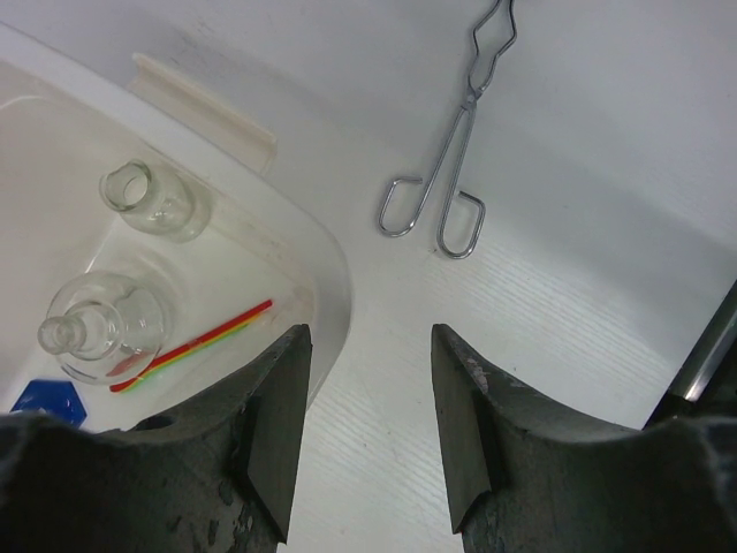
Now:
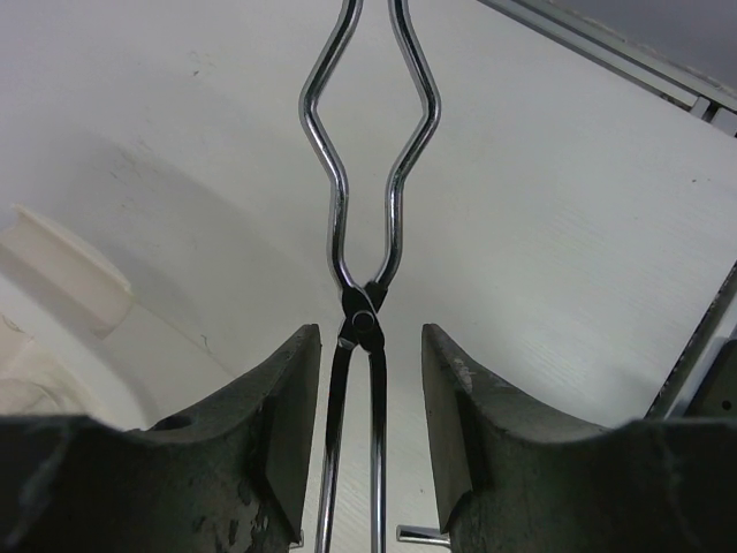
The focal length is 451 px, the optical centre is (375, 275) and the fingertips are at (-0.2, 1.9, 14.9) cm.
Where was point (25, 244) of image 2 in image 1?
[155, 100]
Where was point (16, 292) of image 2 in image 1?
[188, 132]
